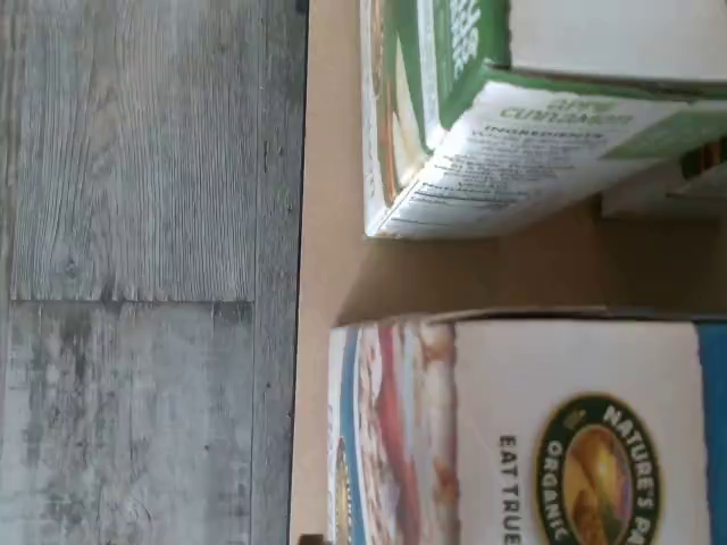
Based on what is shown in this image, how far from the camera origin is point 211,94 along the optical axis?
0.397 metres

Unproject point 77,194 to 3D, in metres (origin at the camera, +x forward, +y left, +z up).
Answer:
(0.386, 0.165, 0.051)

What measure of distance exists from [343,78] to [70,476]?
0.834 ft

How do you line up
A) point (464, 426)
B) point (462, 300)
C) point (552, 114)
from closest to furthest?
point (464, 426)
point (552, 114)
point (462, 300)

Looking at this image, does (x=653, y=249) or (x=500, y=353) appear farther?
(x=653, y=249)

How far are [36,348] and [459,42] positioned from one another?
1.078 feet

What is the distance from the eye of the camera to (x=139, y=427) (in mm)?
377

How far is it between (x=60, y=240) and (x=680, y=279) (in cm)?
32.4

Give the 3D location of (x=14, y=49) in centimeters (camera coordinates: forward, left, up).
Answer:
(39.0, 20.4, 13.4)

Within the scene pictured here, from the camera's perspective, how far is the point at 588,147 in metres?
0.153

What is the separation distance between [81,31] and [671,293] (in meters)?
0.348

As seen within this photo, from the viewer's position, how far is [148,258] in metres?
0.385

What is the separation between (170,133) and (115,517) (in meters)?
0.214

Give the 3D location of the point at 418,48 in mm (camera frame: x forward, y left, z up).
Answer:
(166, -11, 57)

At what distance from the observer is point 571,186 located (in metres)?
0.194

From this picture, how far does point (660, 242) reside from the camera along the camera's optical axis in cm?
32.3

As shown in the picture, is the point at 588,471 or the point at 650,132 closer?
the point at 588,471

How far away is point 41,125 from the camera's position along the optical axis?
0.388m

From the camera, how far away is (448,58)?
0.450 ft

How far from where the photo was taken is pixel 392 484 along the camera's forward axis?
0.155 metres

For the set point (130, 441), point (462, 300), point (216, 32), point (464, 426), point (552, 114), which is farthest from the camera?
point (216, 32)

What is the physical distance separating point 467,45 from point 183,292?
0.293 meters

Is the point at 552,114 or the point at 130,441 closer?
the point at 552,114
